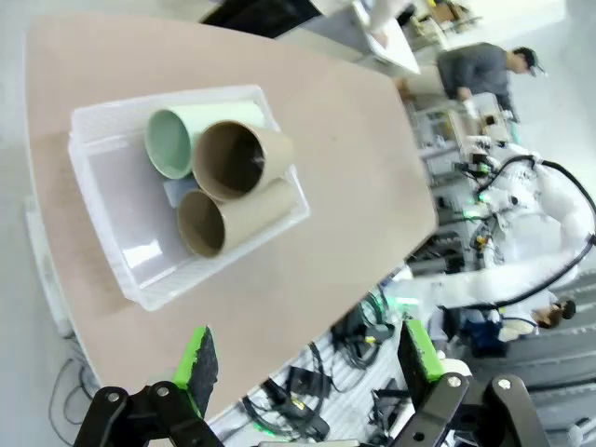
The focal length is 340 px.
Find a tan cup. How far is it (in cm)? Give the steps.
Location: (211, 227)
Opposite edges: (179, 226), (288, 212)
Apparent size = √((288 - 179)² + (226 - 212)²) = 110 px
Real size ≈ 15.1 cm
Depth = focal length × real size / apparent size = 340 × 15.1 / 110 = 46.7 cm
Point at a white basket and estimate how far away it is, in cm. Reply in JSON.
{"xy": [154, 265], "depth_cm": 37.4}
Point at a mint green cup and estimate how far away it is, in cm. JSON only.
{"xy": [174, 129], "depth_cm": 39.1}
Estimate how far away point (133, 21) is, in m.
0.393
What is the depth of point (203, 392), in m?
0.111
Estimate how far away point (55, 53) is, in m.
0.303
